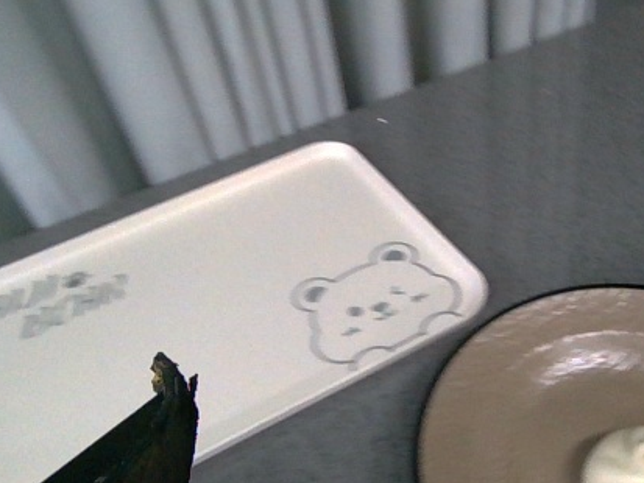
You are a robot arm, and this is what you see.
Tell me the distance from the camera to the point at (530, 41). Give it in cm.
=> 72.5
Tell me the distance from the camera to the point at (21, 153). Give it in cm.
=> 55.9
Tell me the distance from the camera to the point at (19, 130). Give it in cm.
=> 54.7
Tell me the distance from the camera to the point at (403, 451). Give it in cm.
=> 35.6
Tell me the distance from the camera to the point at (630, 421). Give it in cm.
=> 31.0
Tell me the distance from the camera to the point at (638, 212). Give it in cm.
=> 46.2
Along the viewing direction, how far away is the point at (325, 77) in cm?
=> 63.8
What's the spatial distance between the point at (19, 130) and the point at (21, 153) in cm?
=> 2.2
